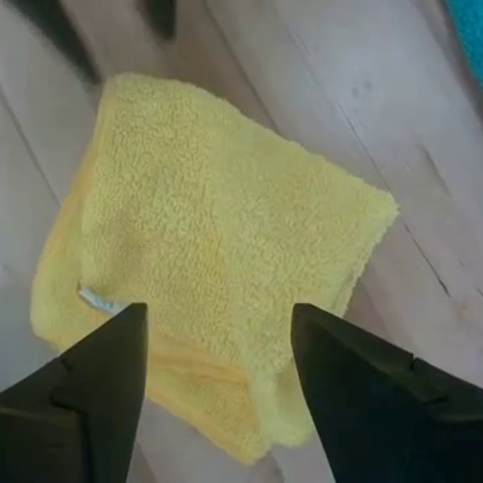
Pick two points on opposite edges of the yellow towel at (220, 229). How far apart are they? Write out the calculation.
True size ≈ 15.1 cm
Edges: (155, 400), (260, 126)
Size in pixels = √((260 - 155)² + (400 - 126)²) = 293 px
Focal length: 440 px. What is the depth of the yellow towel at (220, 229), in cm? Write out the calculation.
Distance from the camera = focal length × true size / size in pixels = 440 × 15.1 / 293 = 22.7 cm
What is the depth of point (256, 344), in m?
0.207
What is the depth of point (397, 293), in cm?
20.4
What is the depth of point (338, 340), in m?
0.082
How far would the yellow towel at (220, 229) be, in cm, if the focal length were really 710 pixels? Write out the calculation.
Distance from the camera = focal length × true size / size in pixels = 710 × 15.1 / 293 = 36.6 cm
